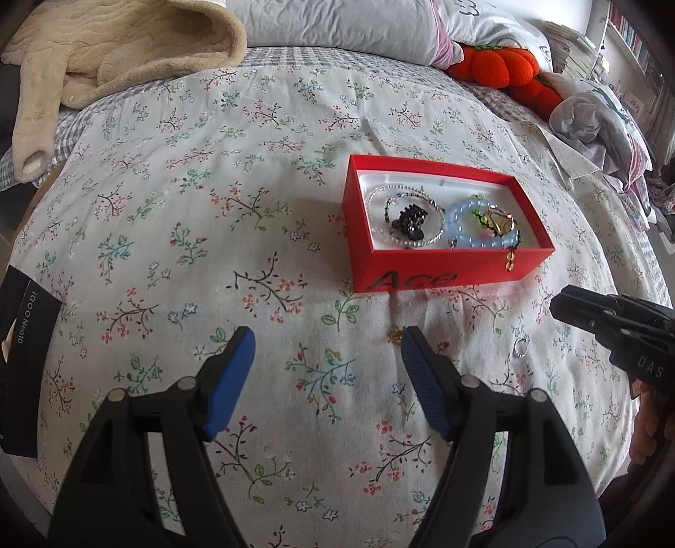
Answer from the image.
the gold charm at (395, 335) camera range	17.8 cm
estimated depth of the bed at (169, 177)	23.1 cm
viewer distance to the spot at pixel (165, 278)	17.4 cm
